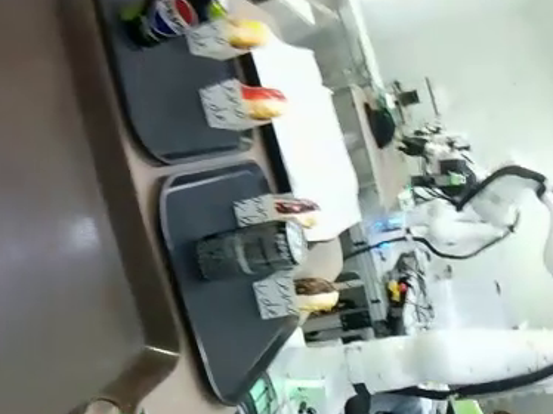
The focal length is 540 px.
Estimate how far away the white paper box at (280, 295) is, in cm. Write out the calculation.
Actual size ≈ 5.3 cm
Edges: (257, 300), (295, 293)
Size in the image = √((295 − 257)² + (300 − 293)²) = 39 px
Distance from the camera = focal length × actual size ÷ size in the image = 540 × 5.3 ÷ 39 = 73.4 cm
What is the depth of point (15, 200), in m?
0.35
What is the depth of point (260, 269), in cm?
56.1
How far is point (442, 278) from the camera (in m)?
3.29
